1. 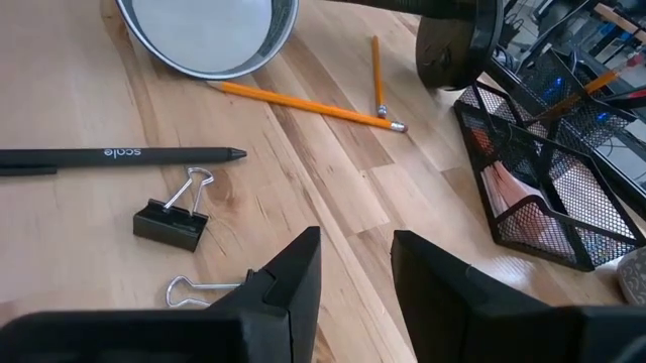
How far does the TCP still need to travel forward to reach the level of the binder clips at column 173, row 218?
59 millimetres

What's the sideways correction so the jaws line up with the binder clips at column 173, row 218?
Left 93 millimetres

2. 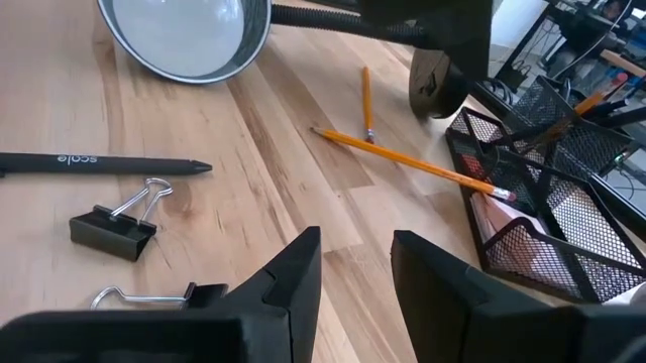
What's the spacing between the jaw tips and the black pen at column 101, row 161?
165 millimetres

